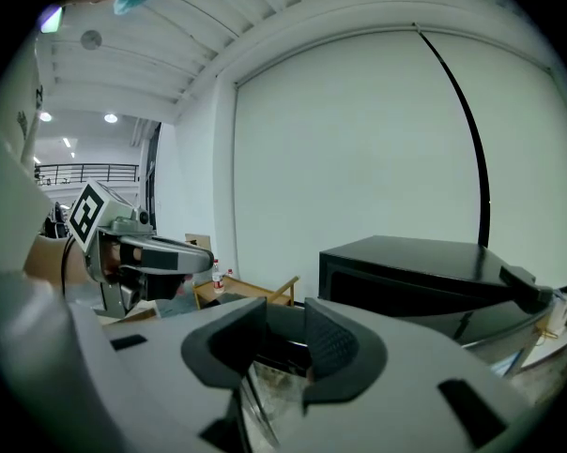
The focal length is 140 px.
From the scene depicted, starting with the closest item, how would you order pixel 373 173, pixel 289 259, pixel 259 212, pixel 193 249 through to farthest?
pixel 193 249 < pixel 373 173 < pixel 289 259 < pixel 259 212

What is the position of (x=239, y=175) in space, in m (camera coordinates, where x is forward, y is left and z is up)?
(1.175, 0.382, 0.444)

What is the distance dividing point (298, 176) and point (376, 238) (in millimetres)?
635

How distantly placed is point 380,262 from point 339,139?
2.634 ft

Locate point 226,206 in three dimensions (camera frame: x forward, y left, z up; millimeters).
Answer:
(1178, 493, 172)

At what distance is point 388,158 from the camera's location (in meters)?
0.62

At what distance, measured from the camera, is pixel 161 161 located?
195.4 centimetres

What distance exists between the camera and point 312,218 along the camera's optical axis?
2.890 ft

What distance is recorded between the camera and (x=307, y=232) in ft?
2.97

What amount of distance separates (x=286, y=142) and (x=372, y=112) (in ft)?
1.92

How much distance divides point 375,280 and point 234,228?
1.20 m

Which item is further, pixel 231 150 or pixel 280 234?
pixel 231 150

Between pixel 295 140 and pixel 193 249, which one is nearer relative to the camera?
pixel 193 249

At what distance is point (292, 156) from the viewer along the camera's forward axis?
90.7 cm

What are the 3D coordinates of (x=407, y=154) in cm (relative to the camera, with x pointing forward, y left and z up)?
(56.0, -66.0, 39.0)

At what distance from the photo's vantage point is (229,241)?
1.20m

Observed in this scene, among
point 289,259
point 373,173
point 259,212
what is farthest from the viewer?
point 259,212

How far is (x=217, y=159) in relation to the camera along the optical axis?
1086 mm

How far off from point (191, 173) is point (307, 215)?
1264 mm

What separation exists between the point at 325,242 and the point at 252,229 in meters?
0.60

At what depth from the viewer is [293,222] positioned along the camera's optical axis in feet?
3.12

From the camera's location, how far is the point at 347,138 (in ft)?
2.34
